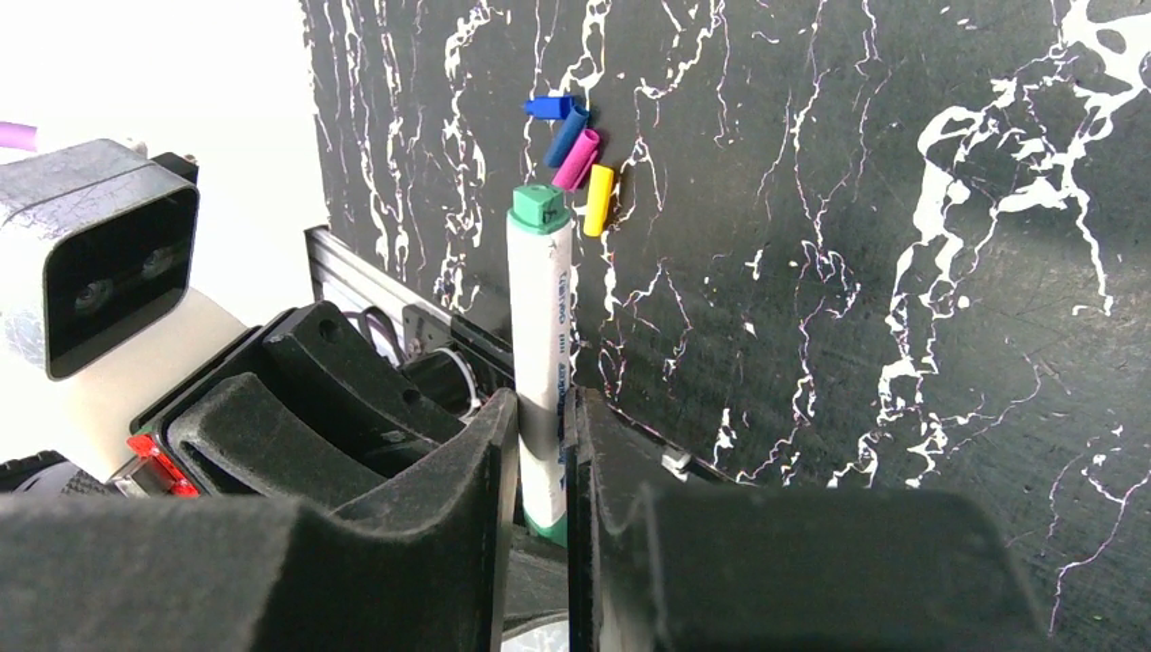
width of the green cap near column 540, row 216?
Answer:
0.5 inches
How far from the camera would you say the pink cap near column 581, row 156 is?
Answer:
13.5 inches
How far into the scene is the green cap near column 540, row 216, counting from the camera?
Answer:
4.5 inches
